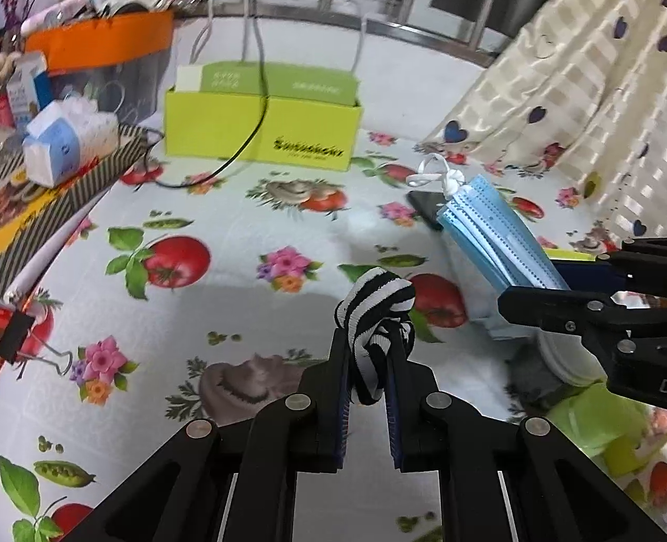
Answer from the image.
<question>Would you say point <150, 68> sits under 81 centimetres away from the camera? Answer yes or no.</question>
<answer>yes</answer>
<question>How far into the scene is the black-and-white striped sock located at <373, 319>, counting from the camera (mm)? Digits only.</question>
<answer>107</answer>
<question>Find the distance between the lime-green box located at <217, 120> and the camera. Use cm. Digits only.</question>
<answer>37.0</answer>
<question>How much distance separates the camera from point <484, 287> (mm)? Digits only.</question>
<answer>247</answer>
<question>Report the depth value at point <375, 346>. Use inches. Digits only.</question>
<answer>4.0</answer>
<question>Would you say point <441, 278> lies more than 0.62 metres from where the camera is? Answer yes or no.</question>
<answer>no</answer>
